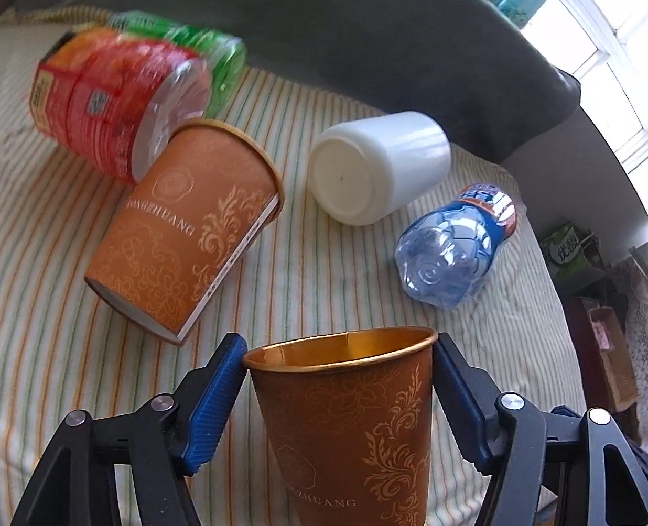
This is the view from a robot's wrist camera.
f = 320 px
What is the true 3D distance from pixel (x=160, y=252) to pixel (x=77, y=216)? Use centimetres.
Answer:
9.5
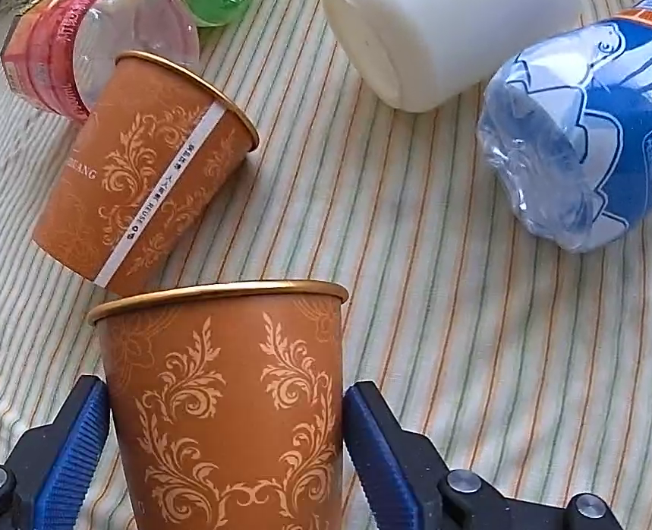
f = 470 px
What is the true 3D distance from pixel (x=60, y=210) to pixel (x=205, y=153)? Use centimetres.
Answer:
5.8
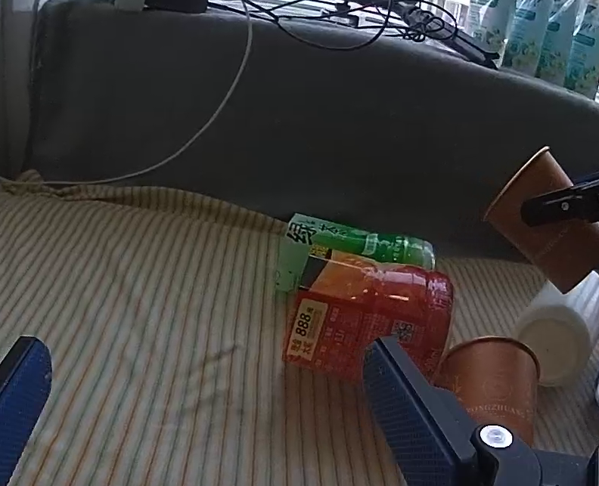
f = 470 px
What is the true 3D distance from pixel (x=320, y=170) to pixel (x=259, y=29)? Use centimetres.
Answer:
15.5
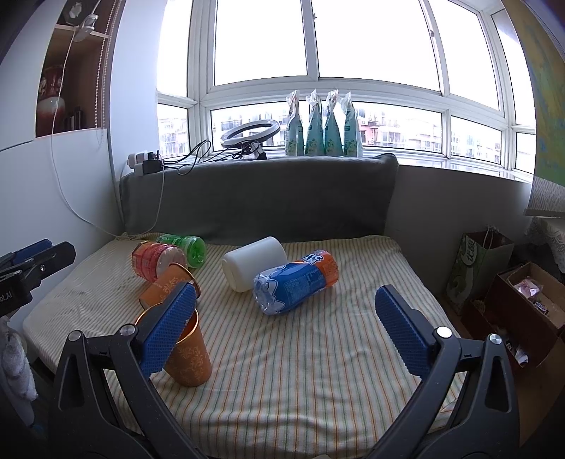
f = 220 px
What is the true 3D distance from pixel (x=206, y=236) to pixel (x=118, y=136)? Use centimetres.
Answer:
51.9
